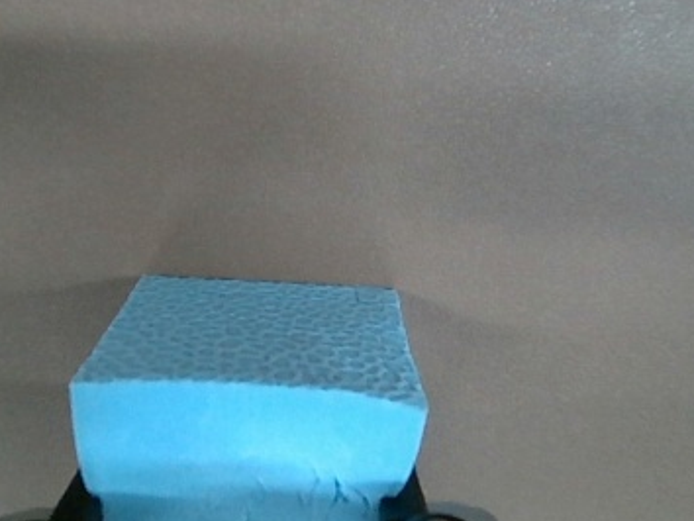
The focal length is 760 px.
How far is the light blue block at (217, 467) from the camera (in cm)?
12.2
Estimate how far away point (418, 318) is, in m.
0.180
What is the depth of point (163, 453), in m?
0.120
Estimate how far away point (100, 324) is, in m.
0.181
